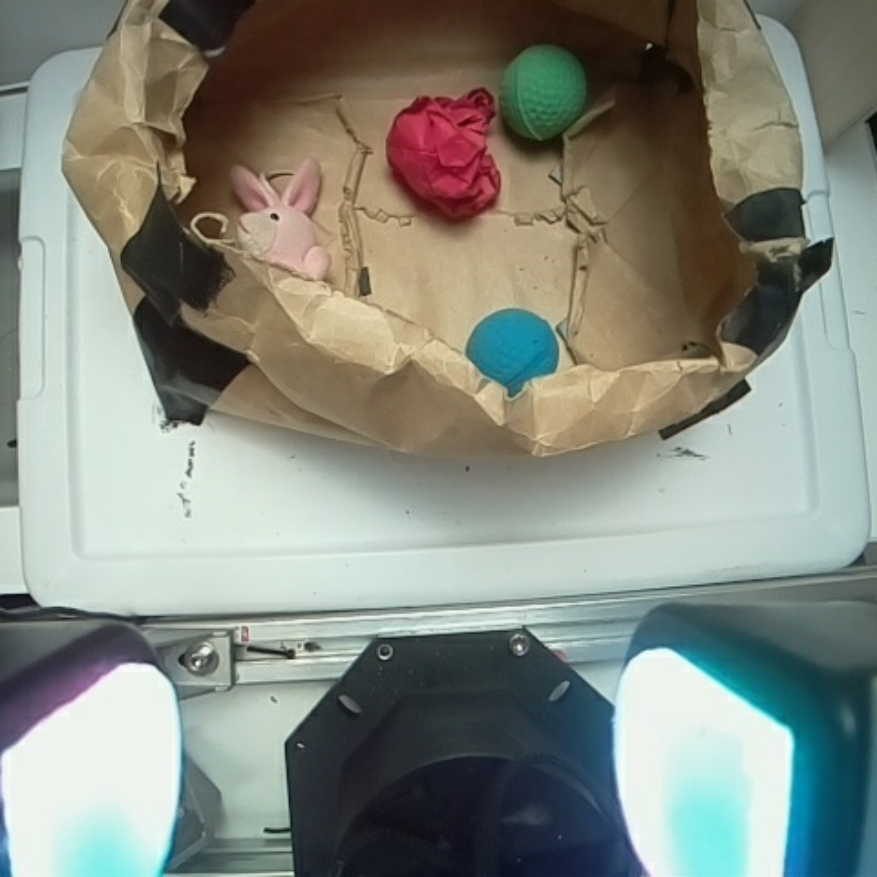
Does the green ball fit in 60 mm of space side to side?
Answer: yep
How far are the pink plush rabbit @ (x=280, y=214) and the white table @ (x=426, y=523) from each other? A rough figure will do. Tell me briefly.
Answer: Best guess: 159 mm.
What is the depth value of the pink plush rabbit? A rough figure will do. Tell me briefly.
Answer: 272 mm from the camera.
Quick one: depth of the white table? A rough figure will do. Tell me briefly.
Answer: Around 293 mm.
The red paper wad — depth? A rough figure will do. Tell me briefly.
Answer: 261 mm, roughly.
